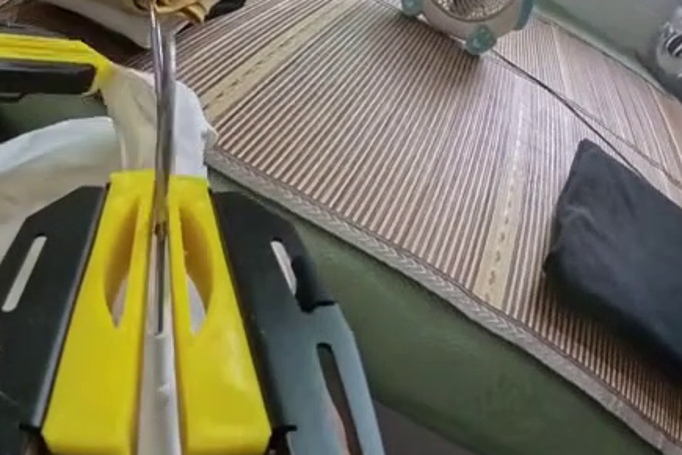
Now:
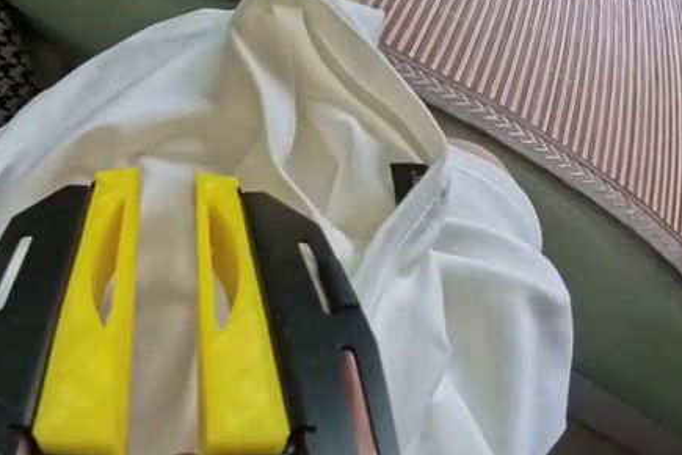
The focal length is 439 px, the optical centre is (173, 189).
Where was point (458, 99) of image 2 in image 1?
[265, 184]
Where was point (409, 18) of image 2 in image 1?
[243, 133]
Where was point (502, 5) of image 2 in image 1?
[321, 128]
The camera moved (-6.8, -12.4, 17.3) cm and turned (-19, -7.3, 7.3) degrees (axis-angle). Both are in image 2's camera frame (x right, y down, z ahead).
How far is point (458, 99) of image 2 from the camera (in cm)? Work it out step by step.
In image 1: (265, 184)
Lens distortion: too large to triangulate
Depth ≈ 31.4 cm
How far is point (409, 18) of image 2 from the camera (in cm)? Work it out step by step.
In image 1: (243, 133)
Lens distortion: too large to triangulate
Depth ≈ 34.4 cm
